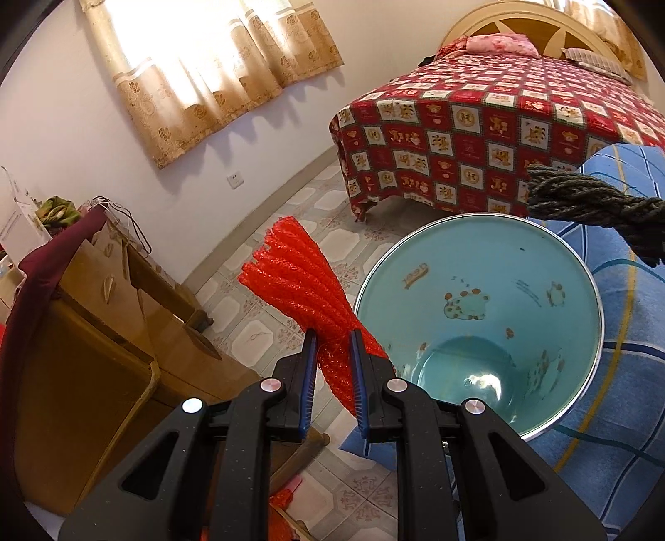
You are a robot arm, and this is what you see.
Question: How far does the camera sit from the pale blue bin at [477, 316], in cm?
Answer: approx. 33.0 cm

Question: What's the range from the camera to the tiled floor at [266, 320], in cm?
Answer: approx. 108.0 cm

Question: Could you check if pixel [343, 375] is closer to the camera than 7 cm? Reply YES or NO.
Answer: NO

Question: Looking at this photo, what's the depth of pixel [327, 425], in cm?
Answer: approx. 70.0 cm

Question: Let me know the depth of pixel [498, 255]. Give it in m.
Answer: approx. 0.245 m

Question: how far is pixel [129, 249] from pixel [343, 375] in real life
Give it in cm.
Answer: approx. 107.4 cm

